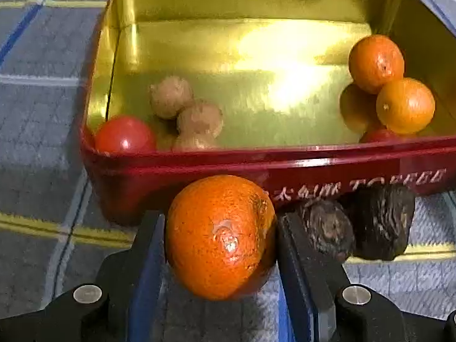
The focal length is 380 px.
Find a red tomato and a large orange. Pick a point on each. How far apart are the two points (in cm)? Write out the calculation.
Red tomato: at (123, 135), depth: about 17.4 cm
Large orange: at (219, 222), depth: about 10.7 cm
Gap in the image plane: about 5.0 cm
Depth gap = 17.4 - 10.7 = 6.7 cm
Total distance = sqrt(gap in the image plane^2 + depth gap^2) = sqrt(5.0^2 + 6.7^2) = 8.4 cm
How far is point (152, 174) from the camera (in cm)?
14.5
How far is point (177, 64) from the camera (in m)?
0.26
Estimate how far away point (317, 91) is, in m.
0.25
